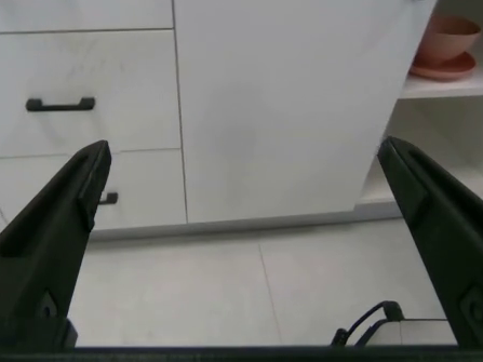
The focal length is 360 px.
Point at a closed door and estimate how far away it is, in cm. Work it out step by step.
Location: (289, 81)
Edge pixels: (180, 97), (397, 97)
Apparent size = 397 − 180 = 217 px
Physical size ≈ 36.4 cm
Depth = focal length × physical size ÷ apparent size = 360 × 36.4 ÷ 217 = 60.4 cm
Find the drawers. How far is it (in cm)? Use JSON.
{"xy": [63, 81], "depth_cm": 53.4}
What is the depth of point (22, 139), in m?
0.59
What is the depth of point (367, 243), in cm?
86.7
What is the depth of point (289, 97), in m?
0.59
